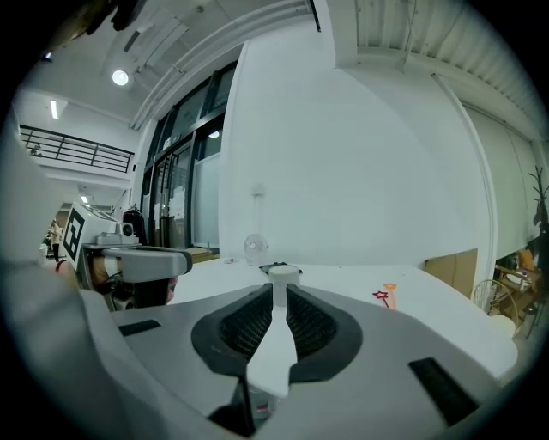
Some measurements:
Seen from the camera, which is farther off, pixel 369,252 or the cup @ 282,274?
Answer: Pixel 369,252.
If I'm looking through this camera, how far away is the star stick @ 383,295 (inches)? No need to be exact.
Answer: 11 in.
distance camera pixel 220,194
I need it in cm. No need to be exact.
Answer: 102 cm.
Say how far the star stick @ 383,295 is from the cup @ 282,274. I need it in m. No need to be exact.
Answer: 0.30 m.
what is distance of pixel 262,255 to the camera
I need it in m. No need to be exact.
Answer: 0.69 m.
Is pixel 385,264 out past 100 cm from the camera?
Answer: No.
